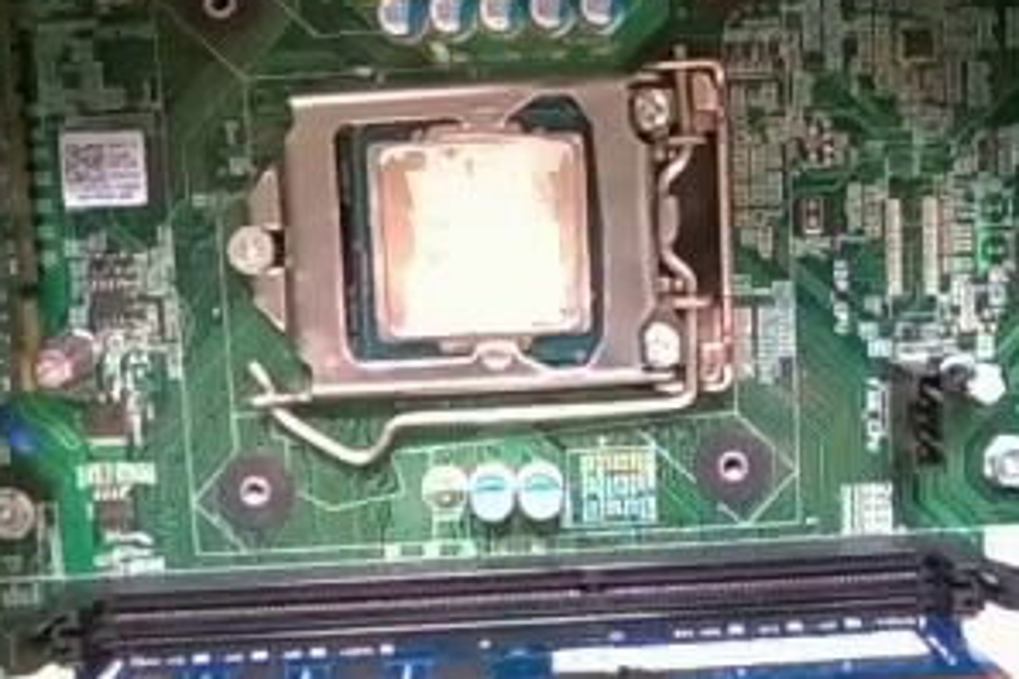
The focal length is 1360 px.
Side to side, the width of the square silver processor chip seen at (478,214) is about 3 centimeters.
